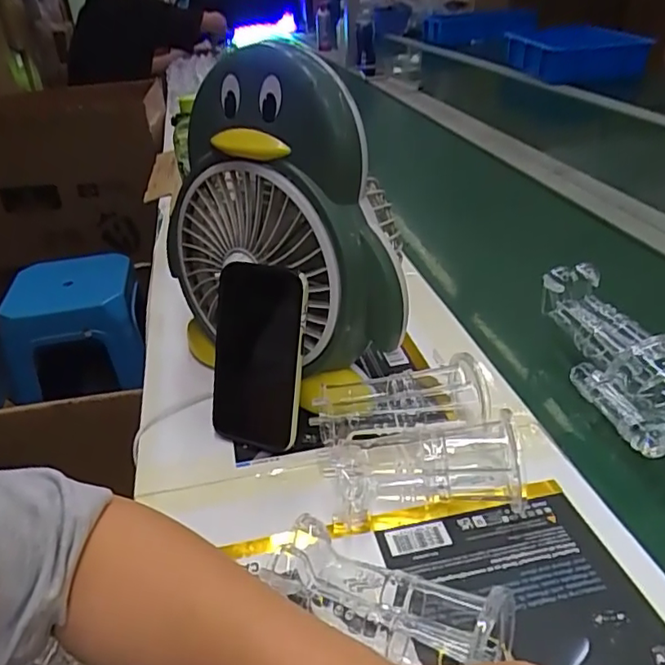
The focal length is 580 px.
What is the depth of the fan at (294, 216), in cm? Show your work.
Endpoints: (304, 46), (304, 374)
Physical size ≈ 28.7 cm
Size in pixels = 374 − 46 = 328 px
Distance = focal length × physical size ÷ size in pixels = 580 × 28.7 ÷ 328 = 50.8 cm
